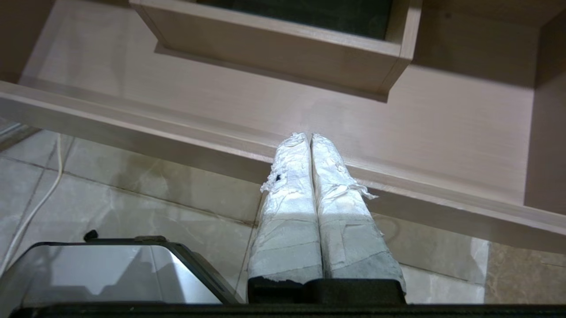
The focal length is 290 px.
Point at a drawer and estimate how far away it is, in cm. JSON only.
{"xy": [350, 63], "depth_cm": 43.6}
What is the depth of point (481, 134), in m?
0.49
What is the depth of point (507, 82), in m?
0.50
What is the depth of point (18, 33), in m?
0.52
